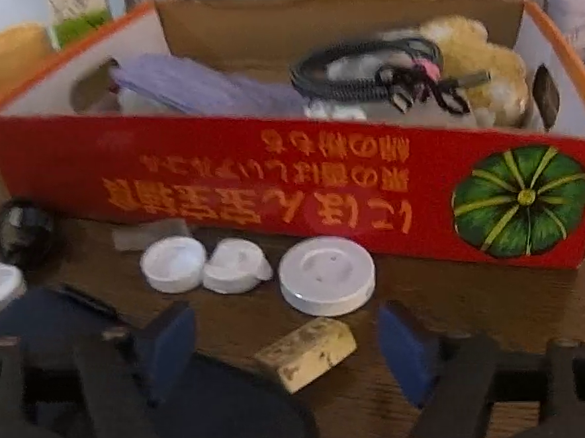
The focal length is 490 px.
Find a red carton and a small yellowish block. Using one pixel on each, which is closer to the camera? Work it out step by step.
Red carton: pixel (300, 194), depth ≈ 21.5 cm
Small yellowish block: pixel (310, 351), depth ≈ 16.4 cm
Comparison: 16.4 < 21.5
Closer to the camera: small yellowish block
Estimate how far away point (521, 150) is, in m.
0.173
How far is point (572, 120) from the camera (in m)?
0.214
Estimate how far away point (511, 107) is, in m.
0.278
